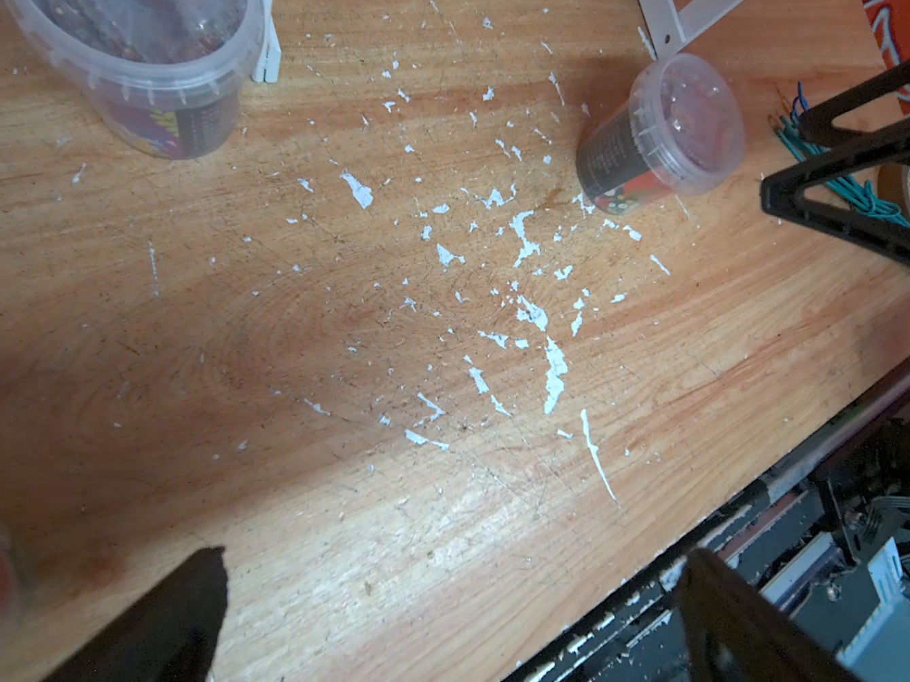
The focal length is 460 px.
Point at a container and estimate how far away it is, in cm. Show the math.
Pixel: (668, 144)
Opposite edges: (623, 105), (708, 191)
Apparent size = √((708 − 623)² + (191 − 105)²) = 121 px
True size ≈ 6.1 cm
Distance = focal length × true size ÷ apparent size = 460 × 6.1 ÷ 121 = 23.2 cm
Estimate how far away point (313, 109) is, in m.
0.223
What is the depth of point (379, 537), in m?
0.202
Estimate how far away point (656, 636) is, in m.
0.255
